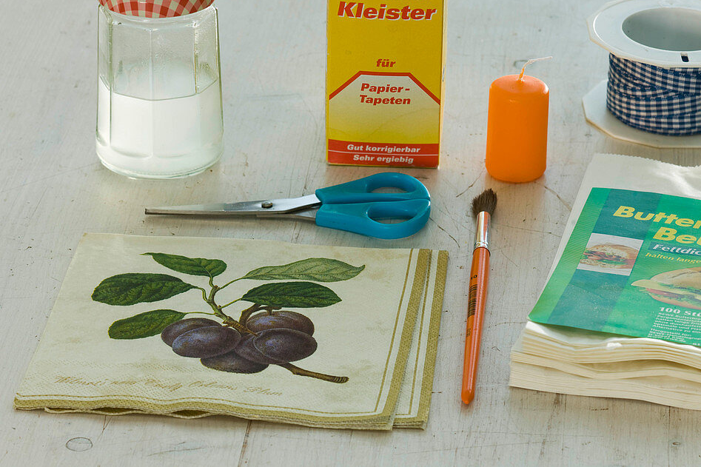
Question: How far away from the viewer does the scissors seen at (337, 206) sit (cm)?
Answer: 72.2 cm

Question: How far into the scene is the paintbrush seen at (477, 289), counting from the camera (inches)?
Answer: 26.3 in

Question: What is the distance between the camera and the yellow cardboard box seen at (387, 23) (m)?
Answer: 0.729 m

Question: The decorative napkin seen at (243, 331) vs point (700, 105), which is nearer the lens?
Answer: the decorative napkin seen at (243, 331)

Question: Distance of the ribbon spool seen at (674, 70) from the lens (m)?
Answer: 0.758 m

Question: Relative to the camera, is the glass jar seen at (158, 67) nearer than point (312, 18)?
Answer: yes

